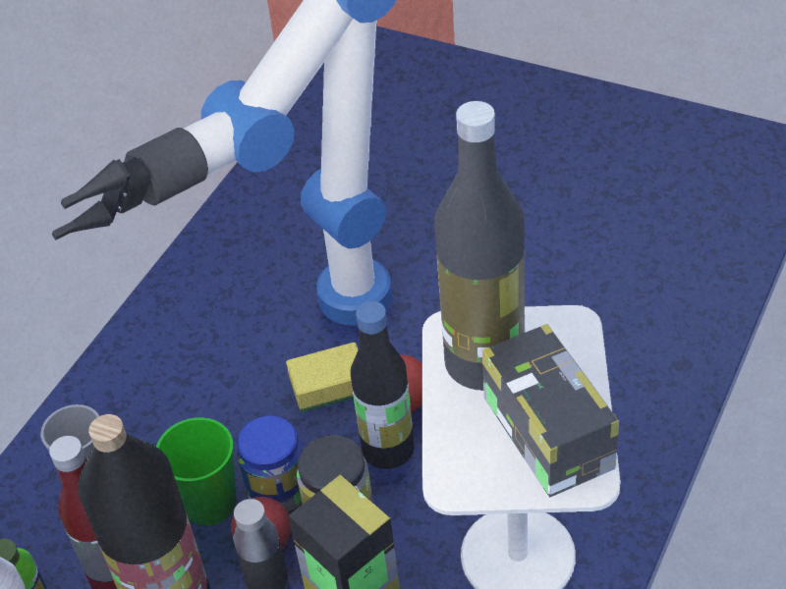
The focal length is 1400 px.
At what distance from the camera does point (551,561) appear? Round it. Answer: 1.5 meters.
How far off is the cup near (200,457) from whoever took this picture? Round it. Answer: 1.5 meters.
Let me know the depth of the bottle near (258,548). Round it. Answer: 1.4 meters.
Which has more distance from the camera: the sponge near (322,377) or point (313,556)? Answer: The sponge near (322,377).
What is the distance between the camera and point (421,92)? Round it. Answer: 2.0 meters.
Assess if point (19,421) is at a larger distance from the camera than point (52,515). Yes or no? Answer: Yes.
